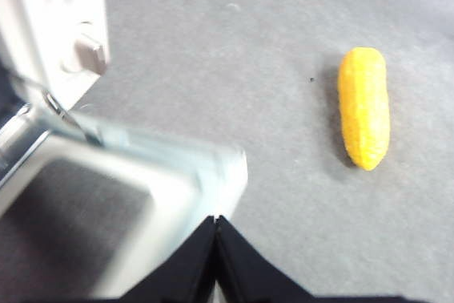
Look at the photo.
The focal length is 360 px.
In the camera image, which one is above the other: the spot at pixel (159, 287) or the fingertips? The fingertips
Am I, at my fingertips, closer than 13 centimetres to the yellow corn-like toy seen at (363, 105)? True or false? False
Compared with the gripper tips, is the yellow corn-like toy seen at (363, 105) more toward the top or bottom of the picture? Top
